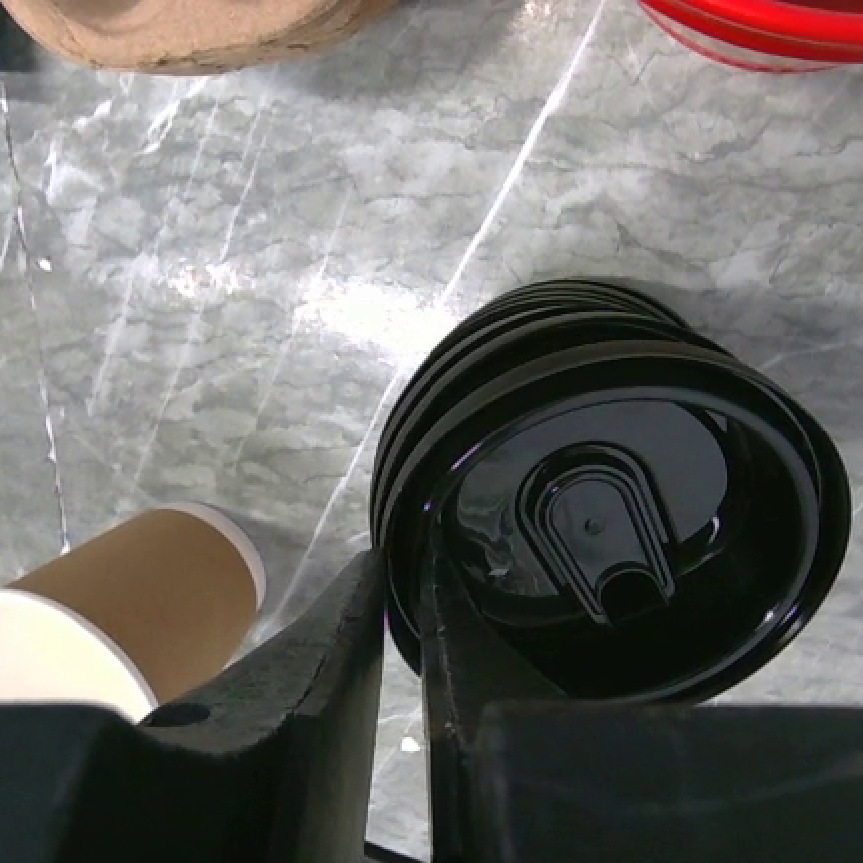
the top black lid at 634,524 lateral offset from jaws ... Right 4.7 cm.
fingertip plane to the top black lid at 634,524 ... 1.4 cm.
